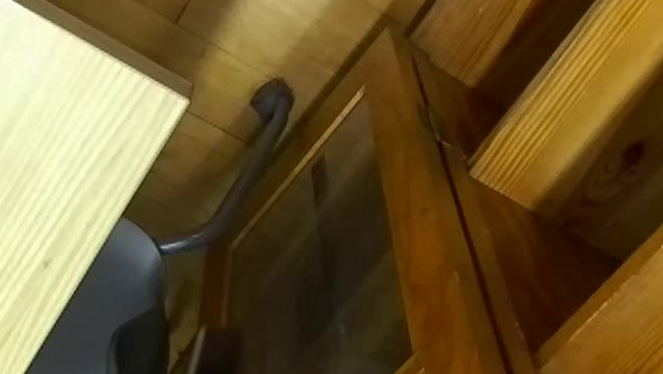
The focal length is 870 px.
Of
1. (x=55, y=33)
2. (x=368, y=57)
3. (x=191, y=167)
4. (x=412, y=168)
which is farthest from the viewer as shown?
(x=191, y=167)

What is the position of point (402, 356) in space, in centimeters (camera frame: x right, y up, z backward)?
(6.3, -15.1, -76.6)

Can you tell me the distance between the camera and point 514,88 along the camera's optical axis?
128.0 cm

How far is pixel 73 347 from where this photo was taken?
96.2 cm

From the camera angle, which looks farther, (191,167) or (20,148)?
(191,167)

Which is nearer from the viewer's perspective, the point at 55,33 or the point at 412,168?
the point at 55,33

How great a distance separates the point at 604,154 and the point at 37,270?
2.046ft

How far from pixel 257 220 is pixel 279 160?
14.6 centimetres

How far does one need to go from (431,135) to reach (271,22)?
0.548 meters

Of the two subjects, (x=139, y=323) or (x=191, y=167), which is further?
(x=191, y=167)

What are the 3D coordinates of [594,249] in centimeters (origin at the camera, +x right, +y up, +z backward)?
(30.4, -7.3, -101.4)

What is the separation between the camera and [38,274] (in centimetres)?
66.6

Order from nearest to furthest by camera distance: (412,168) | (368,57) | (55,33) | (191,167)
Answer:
(55,33) < (412,168) < (368,57) < (191,167)

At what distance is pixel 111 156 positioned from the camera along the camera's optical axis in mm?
620

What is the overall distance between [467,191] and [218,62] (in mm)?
689

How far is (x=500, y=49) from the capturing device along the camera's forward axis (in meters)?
1.289

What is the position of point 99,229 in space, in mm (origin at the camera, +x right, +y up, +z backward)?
(-174, -32, -649)

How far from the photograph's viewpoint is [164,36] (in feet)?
4.692

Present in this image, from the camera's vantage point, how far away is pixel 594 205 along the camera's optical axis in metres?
1.010

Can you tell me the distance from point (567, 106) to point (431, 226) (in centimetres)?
26.8

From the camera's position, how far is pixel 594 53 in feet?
3.036

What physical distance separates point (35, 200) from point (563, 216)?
615 mm

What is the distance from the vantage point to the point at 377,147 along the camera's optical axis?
3.360 feet
